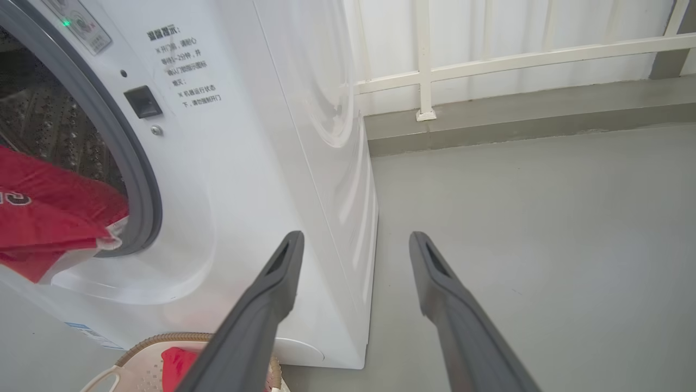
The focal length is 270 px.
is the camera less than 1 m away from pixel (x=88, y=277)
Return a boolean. true
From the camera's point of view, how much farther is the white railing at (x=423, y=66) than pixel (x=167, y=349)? roughly 0.498 m
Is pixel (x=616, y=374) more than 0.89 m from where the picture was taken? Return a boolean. false
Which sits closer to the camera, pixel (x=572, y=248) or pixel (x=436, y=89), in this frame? pixel (x=572, y=248)
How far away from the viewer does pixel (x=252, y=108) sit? roughly 0.181 m
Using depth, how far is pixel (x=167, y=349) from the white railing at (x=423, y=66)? roughly 1.016 m
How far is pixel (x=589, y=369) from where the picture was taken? roughly 0.378 m
